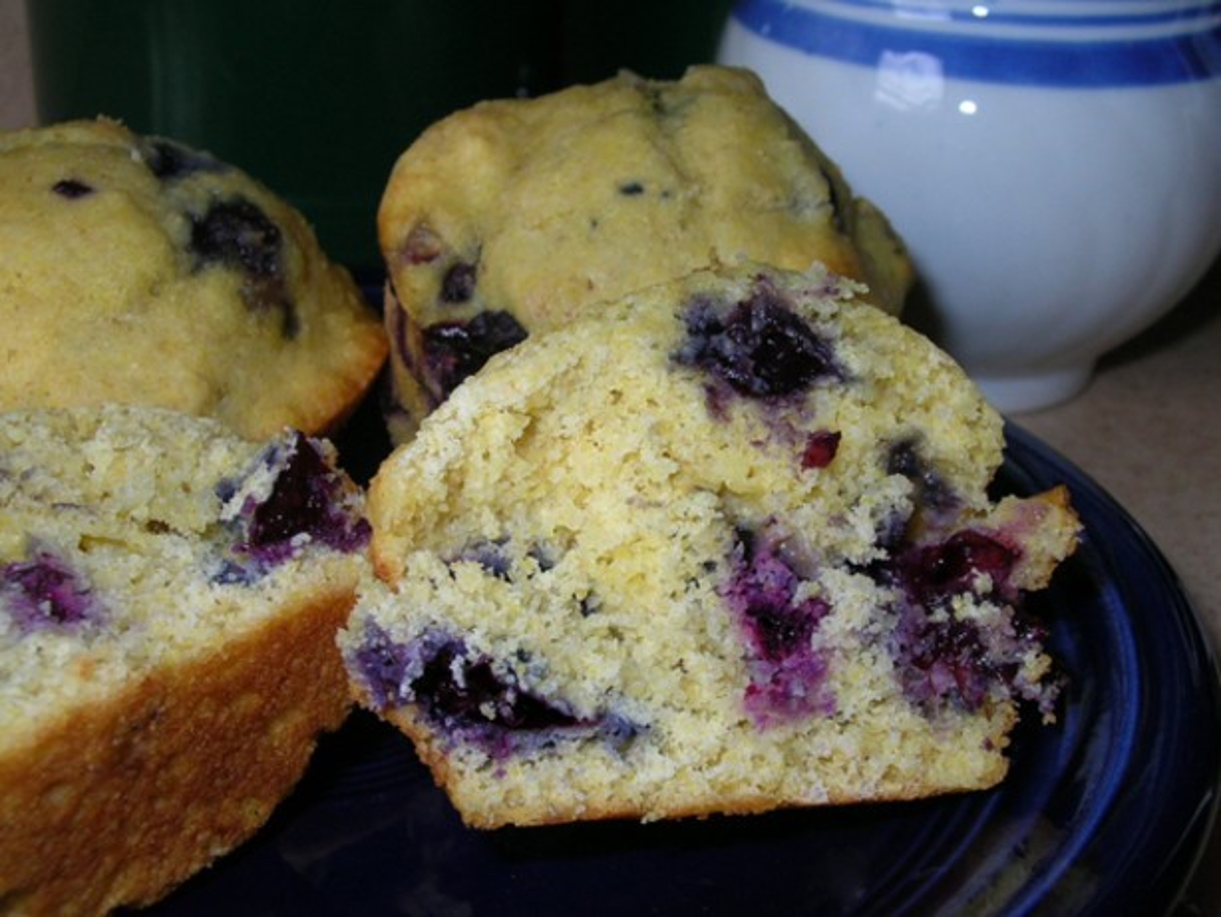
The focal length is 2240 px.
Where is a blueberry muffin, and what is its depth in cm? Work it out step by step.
Location: (704, 563)
Edge pixels: (358, 599), (1074, 528)
Apparent size = √((1074 - 358)² + (599 - 528)²) = 720 px
Physical size ≈ 7.0 cm
Depth = focal length × physical size / apparent size = 2240 × 7.0 / 720 = 21.8 cm
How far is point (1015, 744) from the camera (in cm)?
22.6
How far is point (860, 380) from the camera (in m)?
0.22
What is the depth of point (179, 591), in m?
0.22
